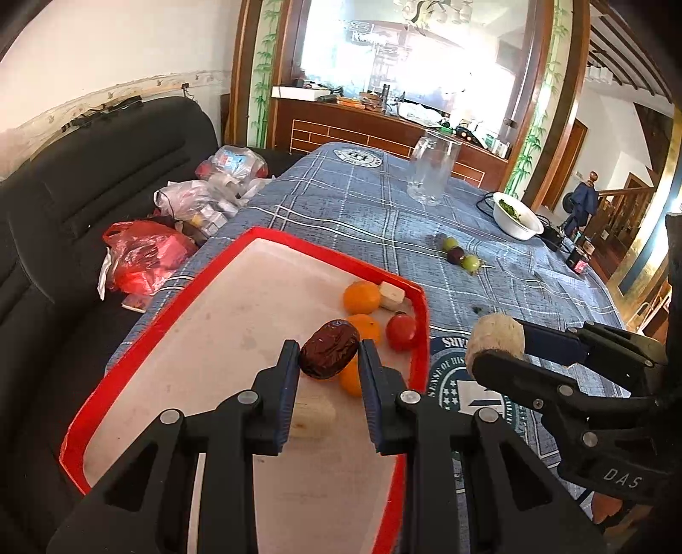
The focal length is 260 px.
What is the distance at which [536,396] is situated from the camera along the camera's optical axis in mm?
72

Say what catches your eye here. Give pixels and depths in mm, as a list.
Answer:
- dark brown date (329, 355): 109 mm

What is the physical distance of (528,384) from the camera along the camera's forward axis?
0.257ft

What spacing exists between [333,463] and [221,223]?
73.0 centimetres

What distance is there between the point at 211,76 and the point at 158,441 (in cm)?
172.8

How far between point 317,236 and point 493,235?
0.38 m

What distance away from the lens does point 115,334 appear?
1.606 feet

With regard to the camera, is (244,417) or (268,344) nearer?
(244,417)

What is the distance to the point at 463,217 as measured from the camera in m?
0.49

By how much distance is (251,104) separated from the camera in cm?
123.1

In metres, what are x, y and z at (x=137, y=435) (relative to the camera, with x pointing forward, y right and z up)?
(0.119, -0.130, -0.106)

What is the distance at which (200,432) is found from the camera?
6.2 cm

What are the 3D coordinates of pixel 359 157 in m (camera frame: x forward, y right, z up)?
(0.604, 0.078, 0.306)

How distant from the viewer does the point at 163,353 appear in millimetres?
169

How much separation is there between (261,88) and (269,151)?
441mm

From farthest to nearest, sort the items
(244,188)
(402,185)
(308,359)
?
1. (244,188)
2. (402,185)
3. (308,359)

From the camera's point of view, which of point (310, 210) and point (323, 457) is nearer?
point (323, 457)

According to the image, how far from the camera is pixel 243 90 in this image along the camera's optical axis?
1.12 m
